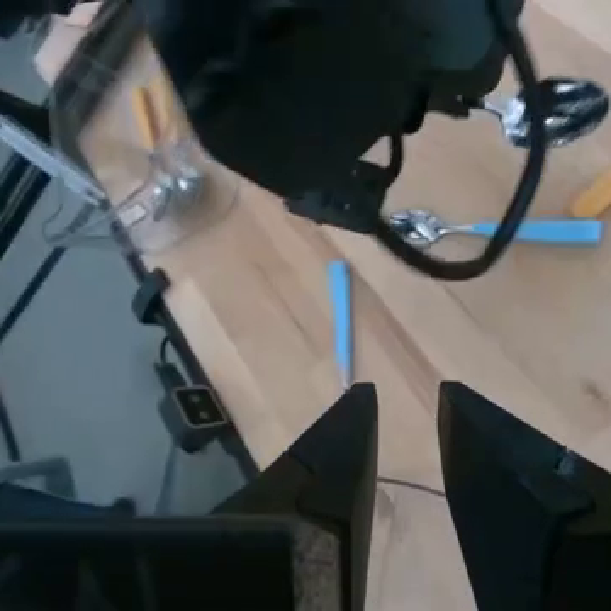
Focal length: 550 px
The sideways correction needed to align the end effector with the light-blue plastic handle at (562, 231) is 12.9cm to the right.
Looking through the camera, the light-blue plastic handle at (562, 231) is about 36.3cm away.
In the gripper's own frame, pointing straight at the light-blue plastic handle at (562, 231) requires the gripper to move down.
